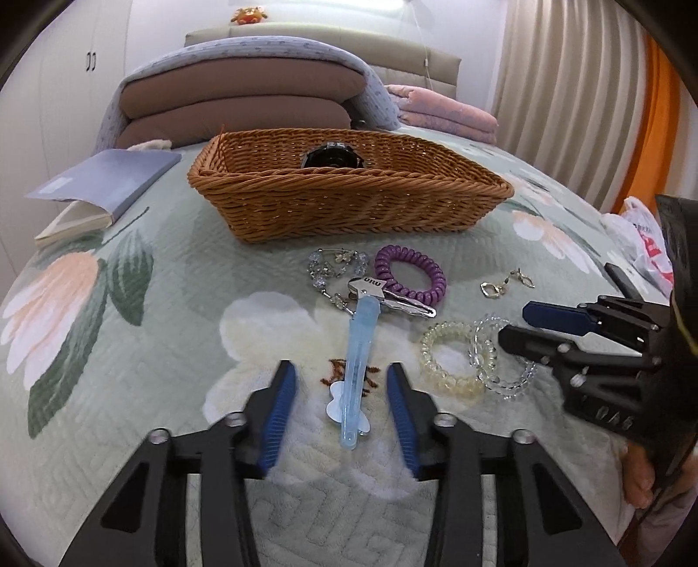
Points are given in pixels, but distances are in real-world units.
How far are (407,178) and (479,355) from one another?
0.407 ft

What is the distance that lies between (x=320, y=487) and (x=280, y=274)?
13.3 centimetres

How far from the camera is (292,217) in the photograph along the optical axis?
183 mm

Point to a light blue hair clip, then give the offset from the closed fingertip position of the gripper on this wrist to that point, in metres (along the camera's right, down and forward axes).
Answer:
[358, 367], offset (0.007, -0.002, -0.005)

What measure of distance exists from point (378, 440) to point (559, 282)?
0.255 metres

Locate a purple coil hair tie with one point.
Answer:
(410, 275)

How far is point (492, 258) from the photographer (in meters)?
0.227

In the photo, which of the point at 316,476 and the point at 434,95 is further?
the point at 434,95

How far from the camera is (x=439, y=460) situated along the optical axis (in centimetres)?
6.1

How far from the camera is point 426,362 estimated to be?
5.50 inches

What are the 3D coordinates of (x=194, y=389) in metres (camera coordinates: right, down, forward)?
(-0.072, 0.045, 0.112)

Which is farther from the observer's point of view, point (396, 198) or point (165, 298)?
point (396, 198)

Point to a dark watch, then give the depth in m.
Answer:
(332, 156), 0.219 m

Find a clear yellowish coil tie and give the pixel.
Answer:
(449,362)

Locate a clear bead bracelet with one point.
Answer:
(502, 362)

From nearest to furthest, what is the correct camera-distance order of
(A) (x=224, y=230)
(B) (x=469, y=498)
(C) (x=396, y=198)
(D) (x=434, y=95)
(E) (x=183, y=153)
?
(B) (x=469, y=498), (C) (x=396, y=198), (A) (x=224, y=230), (E) (x=183, y=153), (D) (x=434, y=95)

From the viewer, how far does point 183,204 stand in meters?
0.249

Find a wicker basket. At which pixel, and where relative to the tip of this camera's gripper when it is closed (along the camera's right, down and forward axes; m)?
(349, 205), offset (0.005, -0.103, 0.060)

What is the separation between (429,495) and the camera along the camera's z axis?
0.289 ft

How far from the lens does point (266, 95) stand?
0.502 metres

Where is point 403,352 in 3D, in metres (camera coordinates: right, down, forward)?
(0.033, 0.030, 0.144)

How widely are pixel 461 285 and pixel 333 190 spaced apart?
116 millimetres

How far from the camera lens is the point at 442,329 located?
15.8 cm
